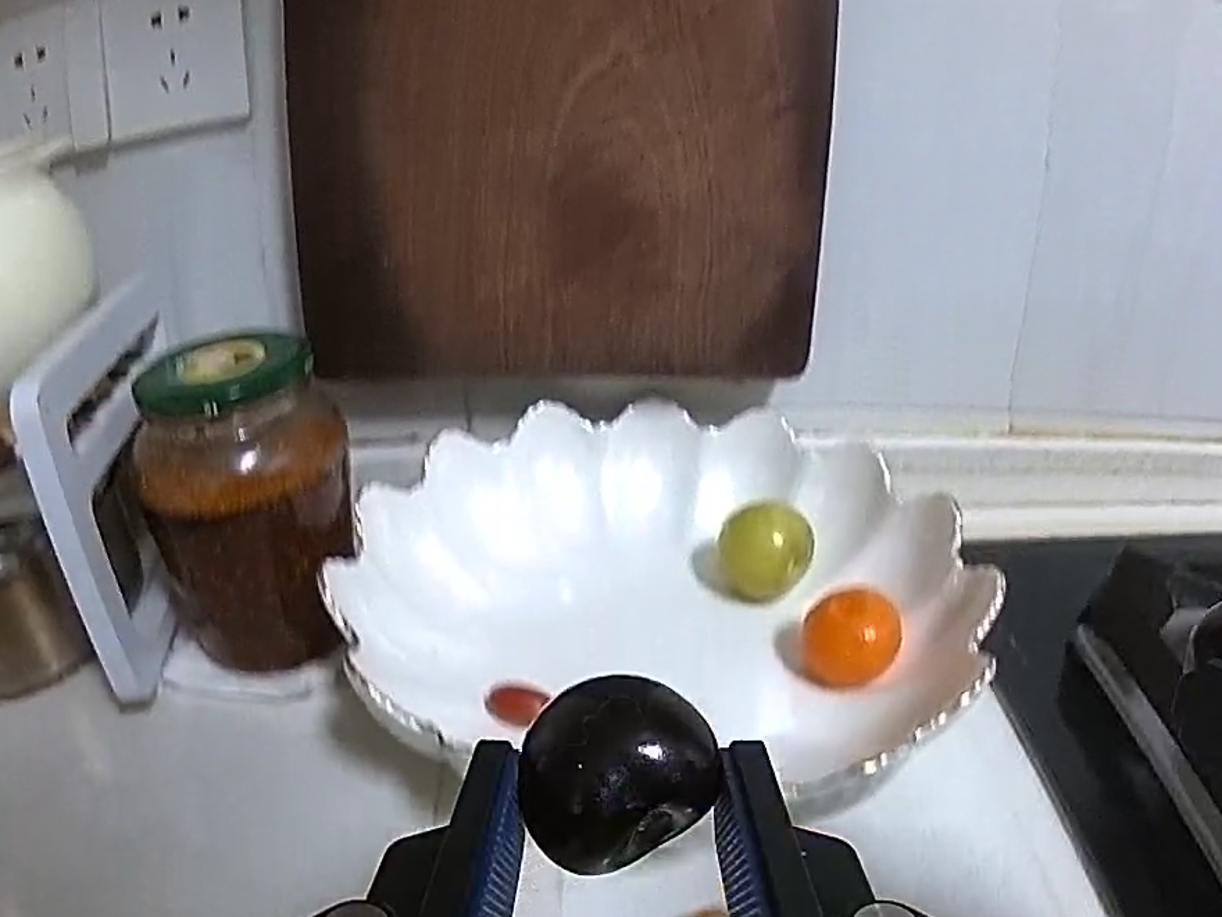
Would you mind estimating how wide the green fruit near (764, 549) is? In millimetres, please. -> 48 mm
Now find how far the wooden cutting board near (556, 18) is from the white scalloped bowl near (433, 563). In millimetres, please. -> 269 mm
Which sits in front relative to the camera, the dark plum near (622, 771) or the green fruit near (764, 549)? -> the dark plum
